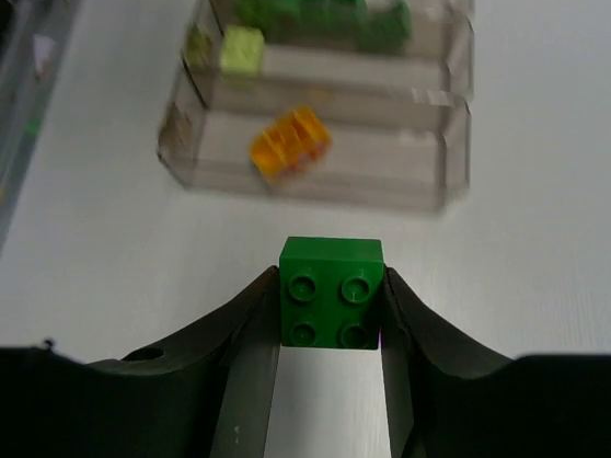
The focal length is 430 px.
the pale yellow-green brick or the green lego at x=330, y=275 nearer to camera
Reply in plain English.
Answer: The green lego, by the look of it.
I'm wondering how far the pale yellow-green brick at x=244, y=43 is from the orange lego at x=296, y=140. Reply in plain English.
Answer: Around 121 mm.
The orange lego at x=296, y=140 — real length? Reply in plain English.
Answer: I'd say 62 mm.
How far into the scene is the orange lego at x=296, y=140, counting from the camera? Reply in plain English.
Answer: About 341 mm.
